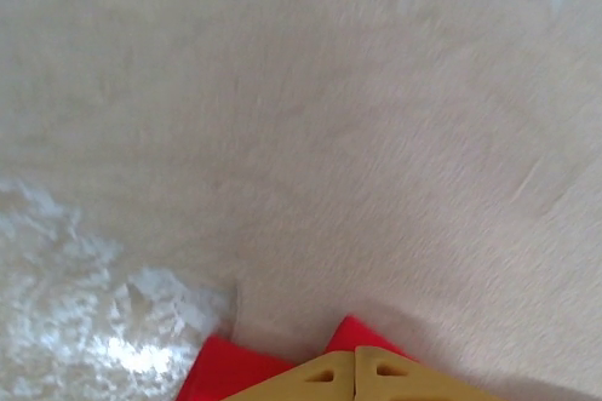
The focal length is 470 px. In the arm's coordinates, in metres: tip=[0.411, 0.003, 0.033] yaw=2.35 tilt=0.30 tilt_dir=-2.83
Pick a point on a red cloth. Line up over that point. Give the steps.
Red cloth: at (225, 370)
Spot straight below the gripper: (345, 344)
Gap right in the picture ≈ -0.025 m
Gap up in the picture ≈ -0.003 m
Picture right, in the arm's axes = (cos(yaw), sin(yaw)) = (cos(2.35), sin(2.35)) = (-0.703, 0.711)
Picture up, in the arm's axes = (-sin(yaw), cos(yaw)) = (-0.711, -0.703)
Move = gap right × picture right + gap up × picture up = -0.025 × (-0.703, 0.711) + (-0.003) × (-0.711, -0.703) = (0.020, -0.016) m
Goal = tip + move = (0.411, 0.003) + (0.020, -0.016) = (0.431, -0.013) m
Distance to move = √(0.020² + (-0.016)²) = 0.026 m
Lined up before the move (within 0.02 m)? 0.026 ≥ 0.02, so no
